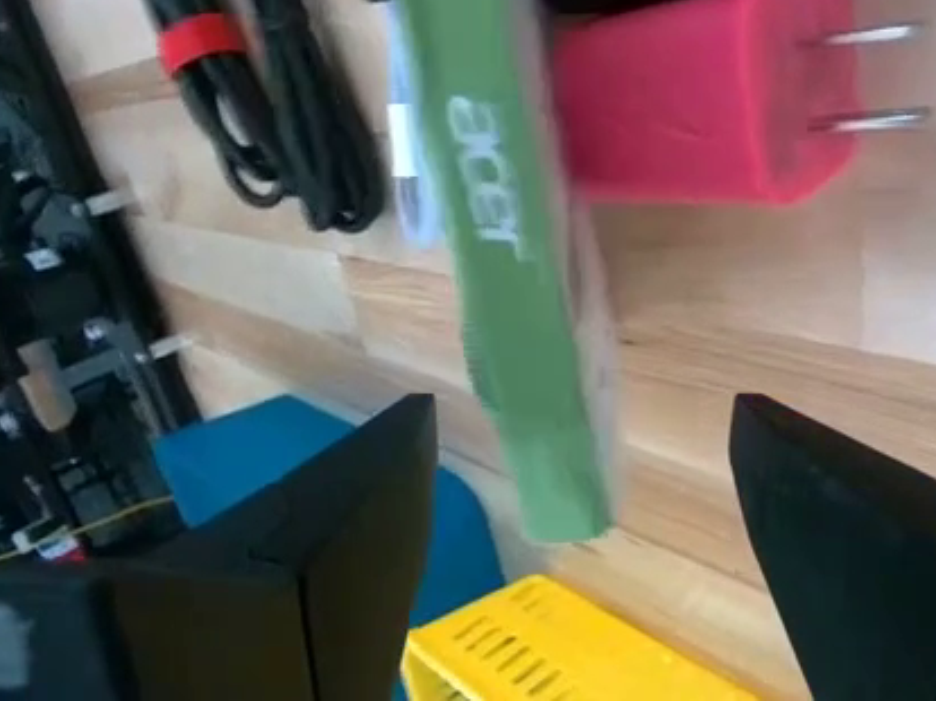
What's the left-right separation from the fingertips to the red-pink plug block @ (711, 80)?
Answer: 17 mm right.
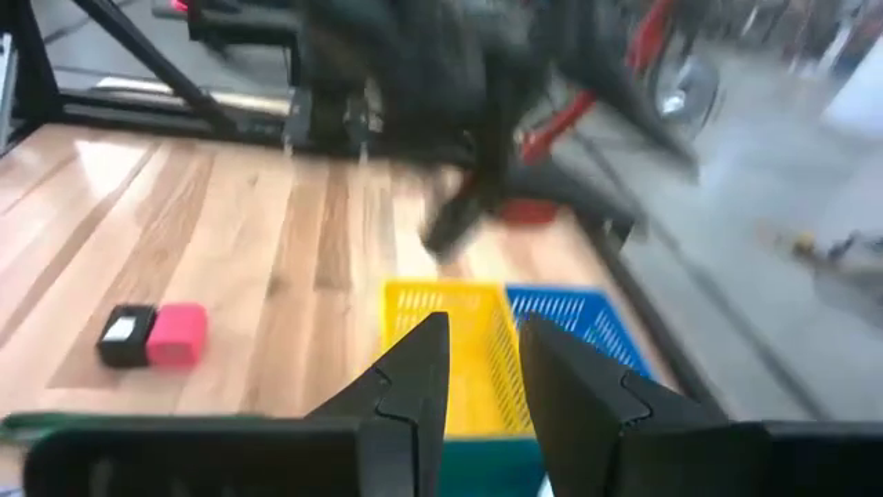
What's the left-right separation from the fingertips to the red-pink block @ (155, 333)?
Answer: 227 mm left.
